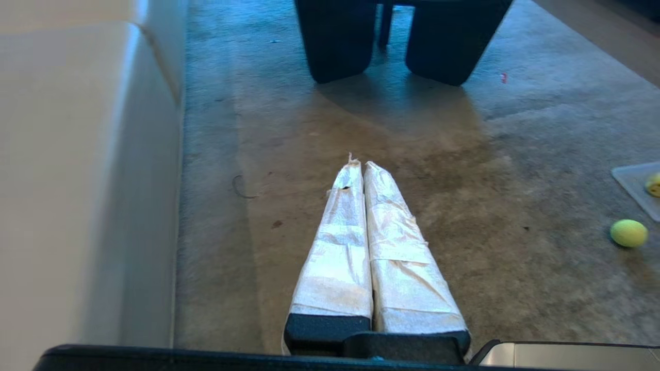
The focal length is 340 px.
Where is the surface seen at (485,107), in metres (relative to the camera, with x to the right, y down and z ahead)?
(0.534, -0.284, 1.141)

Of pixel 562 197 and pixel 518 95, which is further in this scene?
pixel 518 95

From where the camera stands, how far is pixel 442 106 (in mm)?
1140

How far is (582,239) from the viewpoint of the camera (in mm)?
826

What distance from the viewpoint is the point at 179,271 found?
772mm

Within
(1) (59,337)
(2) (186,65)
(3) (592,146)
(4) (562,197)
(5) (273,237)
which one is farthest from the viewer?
(2) (186,65)

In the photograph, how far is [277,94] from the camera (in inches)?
46.56

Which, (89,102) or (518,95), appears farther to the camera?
(518,95)

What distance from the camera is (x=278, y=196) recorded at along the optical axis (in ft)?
2.98

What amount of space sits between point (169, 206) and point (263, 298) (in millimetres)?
282

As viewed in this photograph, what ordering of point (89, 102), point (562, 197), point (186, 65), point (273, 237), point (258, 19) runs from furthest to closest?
point (258, 19), point (186, 65), point (562, 197), point (273, 237), point (89, 102)

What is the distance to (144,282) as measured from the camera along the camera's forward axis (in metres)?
0.45

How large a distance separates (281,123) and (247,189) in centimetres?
27.7

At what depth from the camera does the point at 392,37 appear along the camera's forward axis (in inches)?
56.20

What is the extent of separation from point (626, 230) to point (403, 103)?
27.55 inches

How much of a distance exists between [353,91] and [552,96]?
70.8 centimetres

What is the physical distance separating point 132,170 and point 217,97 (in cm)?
76.0

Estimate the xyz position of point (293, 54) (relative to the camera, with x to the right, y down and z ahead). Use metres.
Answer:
(-0.144, -0.544, 1.340)

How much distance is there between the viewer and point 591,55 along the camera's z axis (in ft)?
4.43

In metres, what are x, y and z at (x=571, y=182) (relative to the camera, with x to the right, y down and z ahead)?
(0.684, -0.022, 0.937)

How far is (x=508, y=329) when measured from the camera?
0.70 metres

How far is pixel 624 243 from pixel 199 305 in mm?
998
